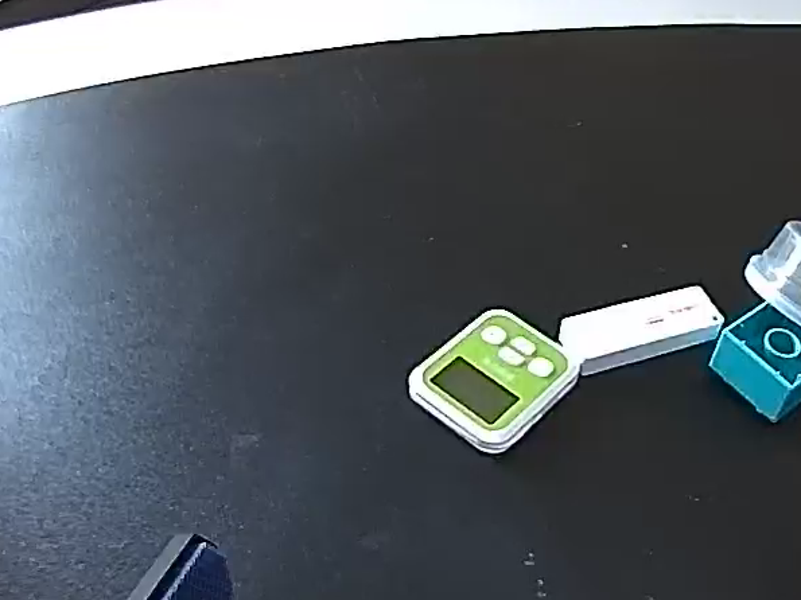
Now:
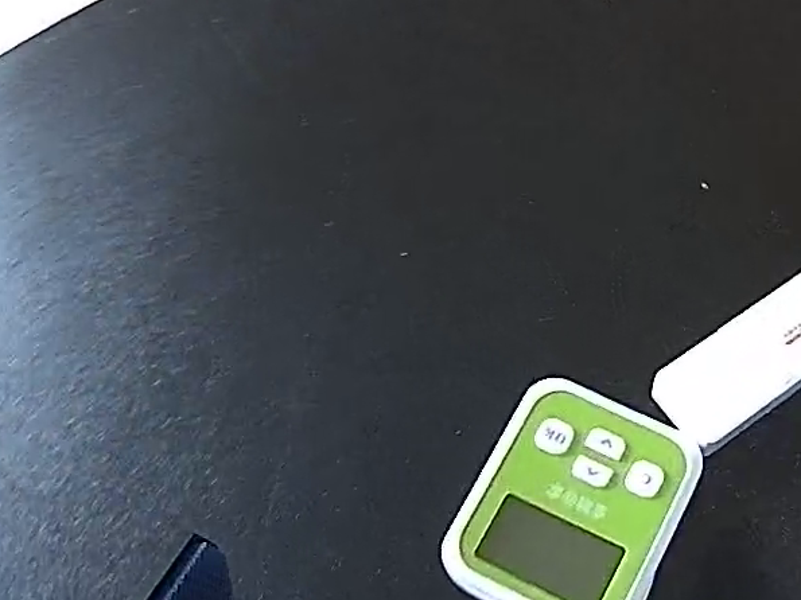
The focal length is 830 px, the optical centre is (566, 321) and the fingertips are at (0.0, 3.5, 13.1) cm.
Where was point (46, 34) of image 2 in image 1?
[174, 75]
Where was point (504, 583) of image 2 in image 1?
[442, 397]
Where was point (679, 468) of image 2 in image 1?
[563, 367]
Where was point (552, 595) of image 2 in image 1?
[470, 410]
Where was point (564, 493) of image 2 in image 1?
[491, 363]
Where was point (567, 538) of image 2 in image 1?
[486, 385]
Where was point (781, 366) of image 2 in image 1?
[641, 334]
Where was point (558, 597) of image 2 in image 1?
[473, 412]
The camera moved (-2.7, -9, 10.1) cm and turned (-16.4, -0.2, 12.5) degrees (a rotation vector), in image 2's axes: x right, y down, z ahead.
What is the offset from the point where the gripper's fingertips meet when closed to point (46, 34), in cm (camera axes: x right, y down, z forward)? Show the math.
Same point in image 1: (174, 75)
Lens distortion: too large to triangulate
Depth by eye ≈ 23.7 cm
Right of the camera ≈ -18.3 cm
Down from the camera ≈ -10.1 cm
From the fingertips = (right, down, depth) - fingertips = (-18.3, -10.1, 23.7) - (0.0, 3.5, 13.1) = (-18.3, -13.6, 10.6) cm
Between the fingers? no
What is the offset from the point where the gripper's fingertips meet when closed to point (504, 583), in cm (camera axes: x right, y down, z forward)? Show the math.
Same point in image 1: (442, 397)
Lens distortion: small
With the camera's turn undone = (442, 397) rotated by (16.4, 0.2, -12.5) degrees = (437, 184)
Parallax in y = 184 - 583 = -399 px
Pixels from centre = 184 - 321 = -137 px
Depth = (focal length * move down - pixels from centre * move ahead) / parallax = (830 * (-9) - (-137) * 10.1) / (-399) = (-7470 - (-1383.7)) / (-399) = -6086.3 / (-399) = 15.3 cm
Right of the camera ≈ -1.2 cm
Down from the camera ≈ 5.0 cm
From the fingertips = (right, down, depth) - fingertips = (-1.2, 5.0, 15.3) - (0.0, 3.5, 13.1) = (-1.2, 1.5, 2.2) cm
Between the fingers? no
